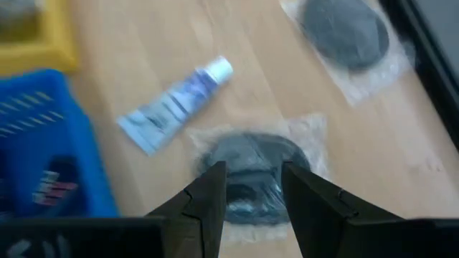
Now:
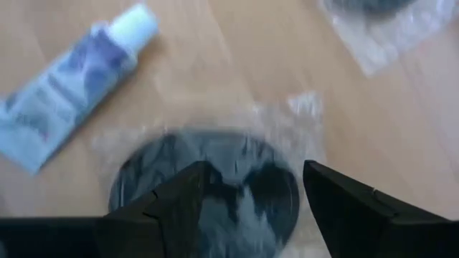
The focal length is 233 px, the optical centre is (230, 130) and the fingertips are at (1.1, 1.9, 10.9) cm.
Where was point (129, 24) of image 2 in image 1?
[219, 68]
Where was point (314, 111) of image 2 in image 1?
[321, 125]
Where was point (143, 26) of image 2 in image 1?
[226, 70]
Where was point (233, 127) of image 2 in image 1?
[270, 133]
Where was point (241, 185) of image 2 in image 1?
[274, 170]
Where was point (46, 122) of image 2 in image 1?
[166, 122]
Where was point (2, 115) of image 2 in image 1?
[136, 117]
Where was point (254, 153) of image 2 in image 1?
[283, 150]
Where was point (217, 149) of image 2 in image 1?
[261, 146]
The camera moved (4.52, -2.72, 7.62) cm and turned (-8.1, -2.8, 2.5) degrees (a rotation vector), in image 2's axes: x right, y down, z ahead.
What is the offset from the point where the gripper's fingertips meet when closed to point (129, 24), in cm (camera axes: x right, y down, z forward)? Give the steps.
In image 1: (219, 68)
Lens distortion: small
With the camera's turn undone = (219, 68) rotated by (8.1, 2.8, -2.5) degrees = (227, 32)
Parallax in x = 227 - 129 = 98 px
Pixels from centre = 227 - 230 = -3 px
Depth = (focal length × move right - pixels from centre × move ahead) / parallax = (233 × 4.52 - (-3) × 7.62) / 98 = (1053.16 - (-22.86)) / 98 = 1076.02 / 98 = 11.0 cm
Right of the camera = (x - centre x) × depth / focal length = (129 - 230) × 11.0 / 233 = -4.8 cm
Down from the camera = (y - centre y) × depth / focal length = (24 - 130) × 11.0 / 233 = -5.0 cm
Offset = (right, down, depth) - fingertips = (-4.8, -5.0, 11.0) - (1.1, 1.9, 10.9) = (-5.9, -6.9, 0.1) cm
Between the fingers? no
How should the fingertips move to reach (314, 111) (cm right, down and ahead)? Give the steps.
In image 1: (321, 125)
Lens distortion: small
With the camera's turn undone = (321, 125) rotated by (8.1, 2.8, -2.5) degrees = (335, 87)
Parallax in y = 87 - 111 = -24 px
Pixels from centre = 87 - 130 = -43 px
Depth = (focal length × move down - pixels from centre × move ahead) / parallax = (233 × (-2.72) - (-43) × 7.62) / (-24) = (-633.76 - (-327.66)) / (-24) = -306.1 / (-24) = 12.8 cm
Right of the camera = (x - centre x) × depth / focal length = (314 - 230) × 12.8 / 233 = 4.6 cm
Down from the camera = (y - centre y) × depth / focal length = (111 - 130) × 12.8 / 233 = -1.0 cm
Offset = (right, down, depth) - fingertips = (4.6, -1.0, 12.8) - (1.1, 1.9, 10.9) = (3.5, -2.9, 1.9) cm
Between the fingers? no
